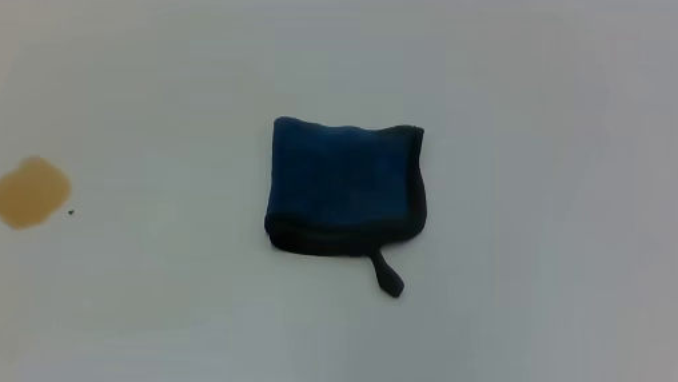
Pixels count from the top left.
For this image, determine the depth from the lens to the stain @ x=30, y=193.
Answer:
60.4 cm
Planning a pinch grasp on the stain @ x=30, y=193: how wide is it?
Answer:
5.7 cm
